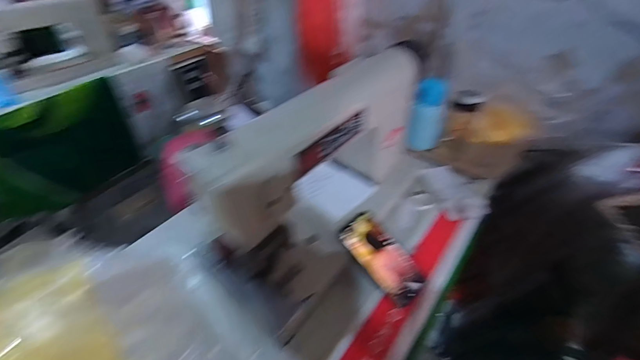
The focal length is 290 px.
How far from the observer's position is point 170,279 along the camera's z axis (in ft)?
1.70

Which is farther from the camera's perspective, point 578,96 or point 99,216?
point 99,216

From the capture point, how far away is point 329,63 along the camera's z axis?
1163 mm

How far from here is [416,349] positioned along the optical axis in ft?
3.63

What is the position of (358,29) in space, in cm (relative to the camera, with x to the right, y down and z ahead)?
(14.0, -55.4, 105.6)

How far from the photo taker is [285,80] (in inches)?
57.11

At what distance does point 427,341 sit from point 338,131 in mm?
1060

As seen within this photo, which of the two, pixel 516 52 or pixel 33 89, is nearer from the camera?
pixel 516 52

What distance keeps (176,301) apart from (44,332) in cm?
16.6

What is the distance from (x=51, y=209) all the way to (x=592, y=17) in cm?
227.4

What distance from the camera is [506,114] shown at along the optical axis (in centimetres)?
75.8

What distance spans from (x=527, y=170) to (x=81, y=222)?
2093 mm

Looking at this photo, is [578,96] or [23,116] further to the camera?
[23,116]

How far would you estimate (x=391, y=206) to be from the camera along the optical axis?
2.153 ft

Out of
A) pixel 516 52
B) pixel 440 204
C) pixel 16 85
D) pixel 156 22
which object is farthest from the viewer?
pixel 156 22

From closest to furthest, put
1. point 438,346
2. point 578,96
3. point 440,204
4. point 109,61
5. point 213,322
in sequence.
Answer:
point 213,322, point 440,204, point 578,96, point 438,346, point 109,61

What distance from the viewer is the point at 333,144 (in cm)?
44.4

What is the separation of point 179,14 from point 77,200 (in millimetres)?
1243

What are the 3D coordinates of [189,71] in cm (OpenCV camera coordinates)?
(-75.3, -62.4, 165.4)

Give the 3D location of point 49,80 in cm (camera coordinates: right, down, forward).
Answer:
(-125.5, -46.3, 133.4)

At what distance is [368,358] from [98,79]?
1.60 meters

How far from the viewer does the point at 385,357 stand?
430 mm

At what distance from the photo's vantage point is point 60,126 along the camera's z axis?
52.17 inches
